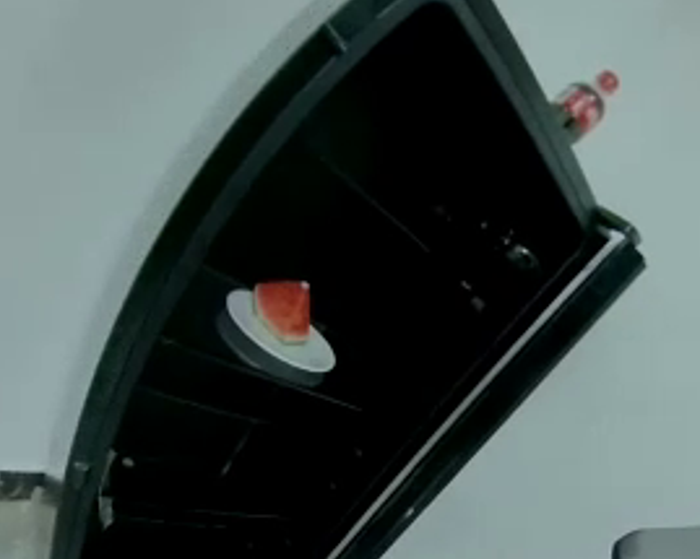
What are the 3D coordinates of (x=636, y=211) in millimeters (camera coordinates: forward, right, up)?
(707, 583, 182)

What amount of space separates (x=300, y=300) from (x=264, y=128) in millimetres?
276

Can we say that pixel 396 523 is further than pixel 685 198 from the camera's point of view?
No

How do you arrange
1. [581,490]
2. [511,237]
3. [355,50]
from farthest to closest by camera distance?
[581,490]
[511,237]
[355,50]

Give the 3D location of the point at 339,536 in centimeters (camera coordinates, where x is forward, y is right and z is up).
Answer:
(53.6, -4.4, -37.4)

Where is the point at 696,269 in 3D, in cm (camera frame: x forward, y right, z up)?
(59.8, 67.3, 6.4)

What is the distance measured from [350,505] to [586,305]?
440 mm

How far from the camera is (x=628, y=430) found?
1.965ft

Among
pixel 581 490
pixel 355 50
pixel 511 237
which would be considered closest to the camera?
pixel 355 50

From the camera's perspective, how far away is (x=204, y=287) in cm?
63.8

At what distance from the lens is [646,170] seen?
2.341ft

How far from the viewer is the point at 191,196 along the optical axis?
305mm

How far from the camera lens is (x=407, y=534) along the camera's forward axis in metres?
0.872

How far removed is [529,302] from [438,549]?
715mm

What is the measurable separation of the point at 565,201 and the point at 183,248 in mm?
369

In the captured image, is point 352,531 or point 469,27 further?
point 352,531

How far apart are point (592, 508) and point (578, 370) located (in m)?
0.305

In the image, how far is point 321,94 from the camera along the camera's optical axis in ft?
0.977

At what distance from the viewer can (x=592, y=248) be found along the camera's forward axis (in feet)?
1.425

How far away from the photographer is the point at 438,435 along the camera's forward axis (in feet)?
1.604

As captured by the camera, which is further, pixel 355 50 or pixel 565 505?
pixel 565 505

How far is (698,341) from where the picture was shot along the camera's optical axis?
555 millimetres

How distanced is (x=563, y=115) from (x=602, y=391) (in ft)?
1.789
